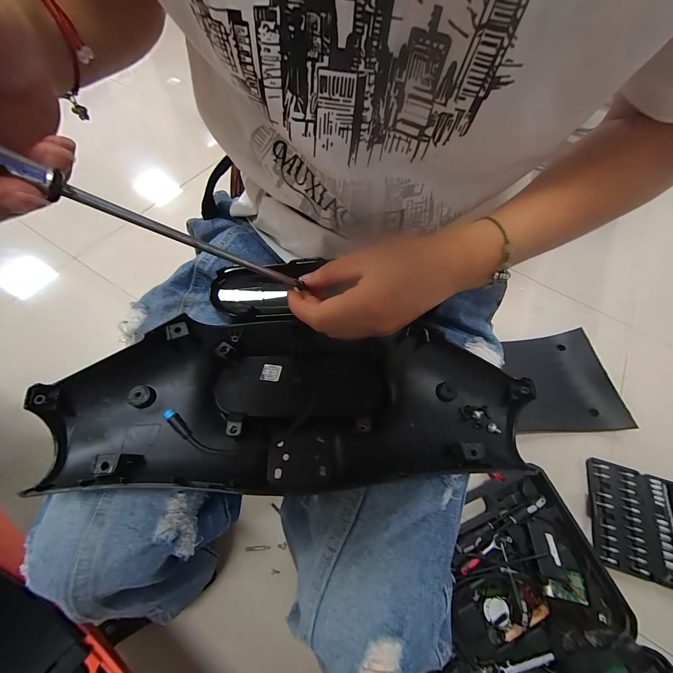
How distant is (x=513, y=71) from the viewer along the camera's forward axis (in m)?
0.167

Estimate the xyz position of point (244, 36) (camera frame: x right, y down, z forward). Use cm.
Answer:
(-5.2, -16.9, 16.8)

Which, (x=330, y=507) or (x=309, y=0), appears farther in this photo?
(x=330, y=507)

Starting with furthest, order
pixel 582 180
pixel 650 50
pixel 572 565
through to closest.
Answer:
1. pixel 572 565
2. pixel 582 180
3. pixel 650 50

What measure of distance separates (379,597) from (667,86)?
38.6 centimetres

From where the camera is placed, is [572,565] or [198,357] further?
[572,565]

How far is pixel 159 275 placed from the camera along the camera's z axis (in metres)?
0.951

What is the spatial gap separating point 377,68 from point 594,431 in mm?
1013

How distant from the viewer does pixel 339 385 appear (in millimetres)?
286

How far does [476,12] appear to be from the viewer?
14.7 centimetres

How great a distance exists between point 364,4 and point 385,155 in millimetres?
79

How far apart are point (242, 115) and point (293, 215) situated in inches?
3.84

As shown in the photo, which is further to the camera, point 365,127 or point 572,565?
point 572,565

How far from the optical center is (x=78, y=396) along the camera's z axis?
0.236m

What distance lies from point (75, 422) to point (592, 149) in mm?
461

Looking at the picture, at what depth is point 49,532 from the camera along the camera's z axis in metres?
0.214

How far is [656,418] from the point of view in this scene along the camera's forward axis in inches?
49.34

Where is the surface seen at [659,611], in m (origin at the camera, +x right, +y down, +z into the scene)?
(0.767, 0.653, 0.705)

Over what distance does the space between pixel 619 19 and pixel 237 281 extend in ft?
0.988

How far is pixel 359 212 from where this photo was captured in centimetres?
24.2

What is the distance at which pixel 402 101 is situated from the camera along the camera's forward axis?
0.191 metres

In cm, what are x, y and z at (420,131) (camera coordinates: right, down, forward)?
(5.8, -14.0, 20.3)

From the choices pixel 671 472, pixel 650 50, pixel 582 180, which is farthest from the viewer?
pixel 671 472
